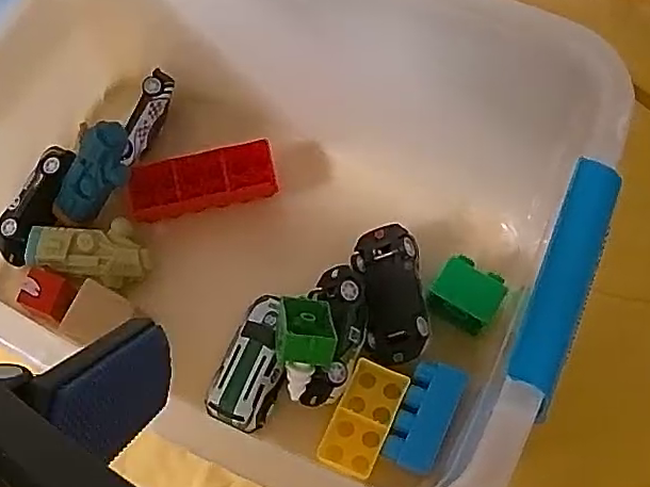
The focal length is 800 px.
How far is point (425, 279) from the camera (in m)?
0.38
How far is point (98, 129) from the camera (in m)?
0.35
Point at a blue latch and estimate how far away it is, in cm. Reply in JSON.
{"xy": [567, 280], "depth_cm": 23.4}
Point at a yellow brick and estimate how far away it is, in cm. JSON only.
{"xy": [364, 421], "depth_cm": 32.6}
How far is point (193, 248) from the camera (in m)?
0.38
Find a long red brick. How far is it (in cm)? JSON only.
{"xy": [205, 179], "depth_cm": 37.9}
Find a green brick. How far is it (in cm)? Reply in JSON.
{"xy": [468, 293], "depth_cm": 35.1}
